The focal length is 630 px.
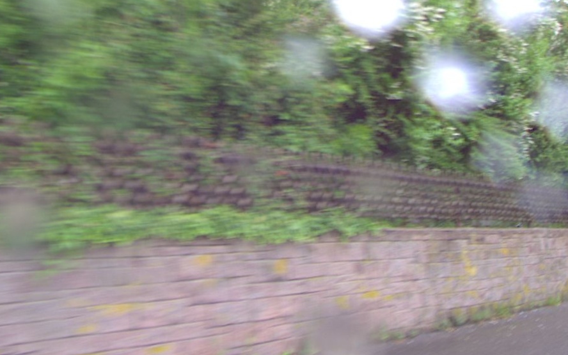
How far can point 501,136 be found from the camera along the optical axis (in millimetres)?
10321

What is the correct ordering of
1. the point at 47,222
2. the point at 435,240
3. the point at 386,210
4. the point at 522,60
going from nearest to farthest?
the point at 47,222 < the point at 435,240 < the point at 386,210 < the point at 522,60

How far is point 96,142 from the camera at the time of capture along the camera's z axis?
436 centimetres

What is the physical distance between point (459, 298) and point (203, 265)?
14.4 ft

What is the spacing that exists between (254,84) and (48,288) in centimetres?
357

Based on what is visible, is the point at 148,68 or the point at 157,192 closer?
the point at 157,192

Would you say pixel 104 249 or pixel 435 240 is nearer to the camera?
pixel 104 249

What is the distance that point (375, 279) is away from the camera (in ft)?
22.3

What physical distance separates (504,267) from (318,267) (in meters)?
4.26

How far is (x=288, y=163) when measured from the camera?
19.2ft

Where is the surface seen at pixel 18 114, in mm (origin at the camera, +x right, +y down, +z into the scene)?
(-1719, -398, 3953)

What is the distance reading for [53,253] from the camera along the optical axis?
3964 mm

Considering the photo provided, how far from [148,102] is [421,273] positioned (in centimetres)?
399

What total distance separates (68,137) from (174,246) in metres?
1.17

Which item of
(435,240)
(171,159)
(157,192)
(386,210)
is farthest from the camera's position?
(386,210)

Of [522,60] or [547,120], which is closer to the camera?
[522,60]

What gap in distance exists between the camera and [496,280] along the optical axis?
358 inches

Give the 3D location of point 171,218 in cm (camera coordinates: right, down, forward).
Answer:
(-86, 30, 479)

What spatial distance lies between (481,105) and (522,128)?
119cm

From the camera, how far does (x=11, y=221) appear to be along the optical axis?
3784 millimetres

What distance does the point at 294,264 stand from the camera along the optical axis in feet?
19.1

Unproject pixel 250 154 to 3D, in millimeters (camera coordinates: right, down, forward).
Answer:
(-344, -218, 6278)

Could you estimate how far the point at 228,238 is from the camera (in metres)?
5.23
